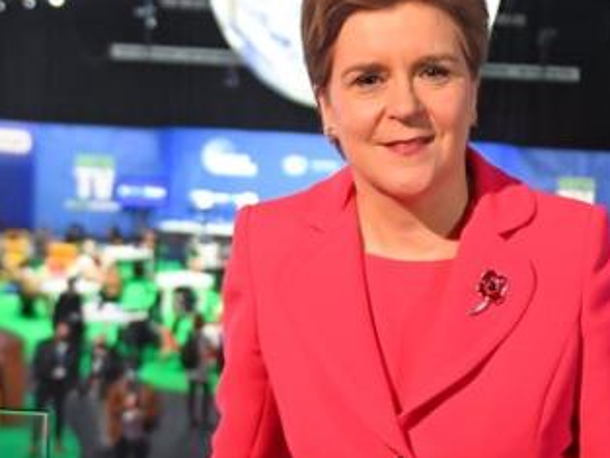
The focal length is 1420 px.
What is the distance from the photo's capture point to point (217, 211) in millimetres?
20127

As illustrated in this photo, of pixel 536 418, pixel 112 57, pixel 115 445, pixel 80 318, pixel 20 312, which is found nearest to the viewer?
pixel 536 418

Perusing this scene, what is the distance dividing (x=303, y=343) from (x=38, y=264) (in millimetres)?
17056

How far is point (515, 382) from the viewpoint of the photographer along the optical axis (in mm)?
1473

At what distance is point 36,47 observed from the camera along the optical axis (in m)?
20.7

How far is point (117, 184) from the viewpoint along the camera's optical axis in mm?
20422

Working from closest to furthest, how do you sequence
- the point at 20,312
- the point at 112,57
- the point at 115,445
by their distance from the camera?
the point at 115,445
the point at 20,312
the point at 112,57

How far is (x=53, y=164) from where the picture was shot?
20.5 meters

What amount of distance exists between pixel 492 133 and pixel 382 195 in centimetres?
1951

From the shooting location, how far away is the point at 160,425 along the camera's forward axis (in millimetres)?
12149

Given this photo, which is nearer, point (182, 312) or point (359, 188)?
point (359, 188)

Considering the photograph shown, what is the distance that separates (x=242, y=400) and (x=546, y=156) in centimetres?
1888

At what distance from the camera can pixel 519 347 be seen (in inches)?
58.4

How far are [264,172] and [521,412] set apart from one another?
18.6m

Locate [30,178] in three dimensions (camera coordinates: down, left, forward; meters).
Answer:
(-0.70, 3.86, 20.64)

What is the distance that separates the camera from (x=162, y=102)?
68.8 feet

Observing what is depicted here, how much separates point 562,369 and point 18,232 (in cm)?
1927

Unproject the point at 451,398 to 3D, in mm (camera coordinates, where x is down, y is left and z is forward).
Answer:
(178, -153, 1478)

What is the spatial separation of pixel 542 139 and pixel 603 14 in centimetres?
202

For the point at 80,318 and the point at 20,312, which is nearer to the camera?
the point at 80,318

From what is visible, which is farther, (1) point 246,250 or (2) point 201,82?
(2) point 201,82

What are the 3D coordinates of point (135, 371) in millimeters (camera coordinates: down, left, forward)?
(1099, 1298, 11054)

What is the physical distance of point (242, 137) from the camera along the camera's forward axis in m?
20.0
